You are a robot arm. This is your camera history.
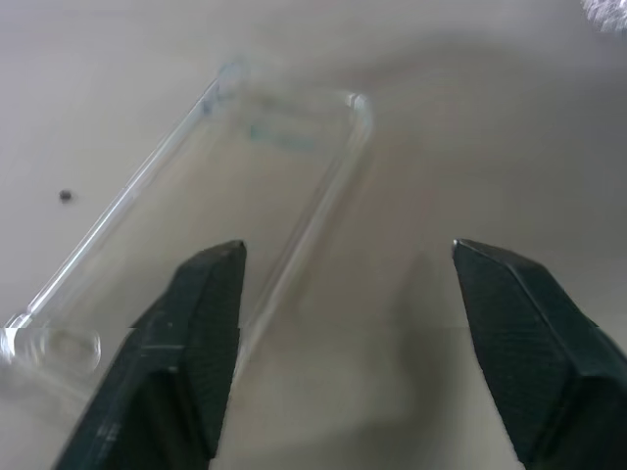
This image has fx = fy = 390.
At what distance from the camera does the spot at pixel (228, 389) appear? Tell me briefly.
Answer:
Somewhere near 0.08 meters.
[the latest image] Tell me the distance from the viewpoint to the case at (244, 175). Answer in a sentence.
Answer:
It's about 0.13 meters away.
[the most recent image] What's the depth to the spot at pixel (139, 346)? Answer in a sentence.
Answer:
Its depth is about 0.06 meters.
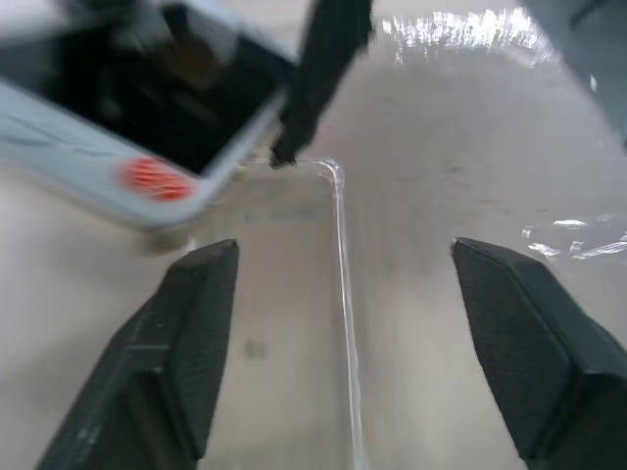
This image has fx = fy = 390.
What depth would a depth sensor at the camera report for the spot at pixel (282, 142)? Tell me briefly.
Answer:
0.11 meters from the camera.
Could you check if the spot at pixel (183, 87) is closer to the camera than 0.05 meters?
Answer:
Nope
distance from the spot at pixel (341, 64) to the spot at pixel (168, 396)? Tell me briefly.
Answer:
Best guess: 0.09 meters.
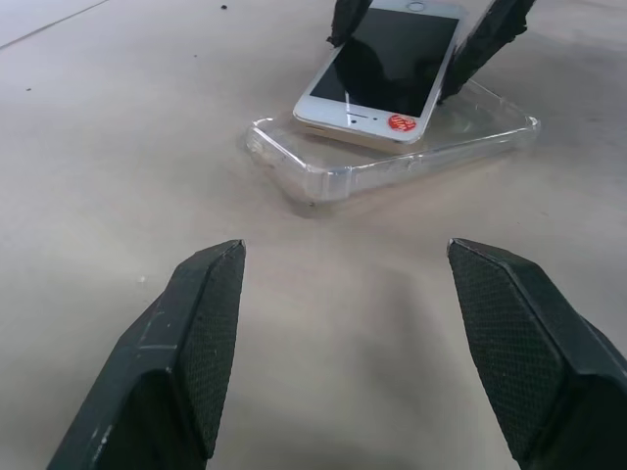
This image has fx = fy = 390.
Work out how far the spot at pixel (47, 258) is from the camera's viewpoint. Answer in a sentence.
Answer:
The spot at pixel (47, 258) sits about 0.12 meters away.
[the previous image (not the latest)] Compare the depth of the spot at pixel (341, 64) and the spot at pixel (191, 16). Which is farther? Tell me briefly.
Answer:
Looks like the spot at pixel (191, 16).
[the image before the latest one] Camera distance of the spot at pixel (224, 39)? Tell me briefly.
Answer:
Depth: 0.13 meters.
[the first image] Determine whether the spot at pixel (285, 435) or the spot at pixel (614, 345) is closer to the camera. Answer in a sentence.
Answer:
Pretty sure it's the spot at pixel (614, 345).
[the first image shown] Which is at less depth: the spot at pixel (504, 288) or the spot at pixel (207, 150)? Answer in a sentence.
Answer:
The nearer one is the spot at pixel (504, 288).
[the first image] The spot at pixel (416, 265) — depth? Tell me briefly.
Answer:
About 0.11 meters.
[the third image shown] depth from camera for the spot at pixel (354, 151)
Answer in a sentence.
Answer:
I'd say 0.16 meters.
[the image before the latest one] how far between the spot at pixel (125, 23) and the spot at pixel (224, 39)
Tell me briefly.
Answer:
Approximately 0.03 meters.
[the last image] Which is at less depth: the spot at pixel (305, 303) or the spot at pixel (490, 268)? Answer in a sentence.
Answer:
It looks like the spot at pixel (490, 268) is nearer.
